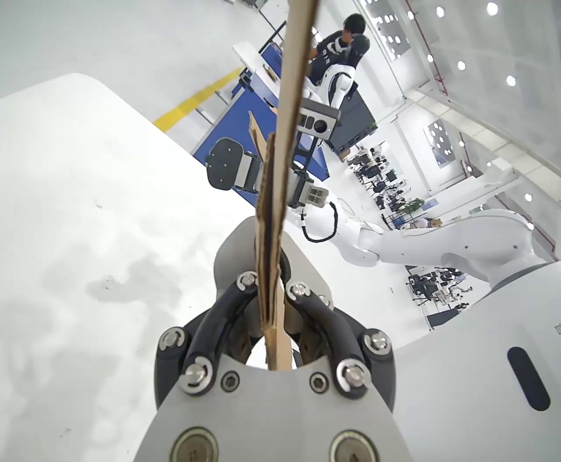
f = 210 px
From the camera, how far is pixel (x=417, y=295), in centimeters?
543
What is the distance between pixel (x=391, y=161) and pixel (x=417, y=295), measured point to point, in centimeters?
394
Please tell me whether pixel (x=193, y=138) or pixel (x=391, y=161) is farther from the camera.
pixel (x=391, y=161)
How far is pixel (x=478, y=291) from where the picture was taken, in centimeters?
541
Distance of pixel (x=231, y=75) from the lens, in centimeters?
301
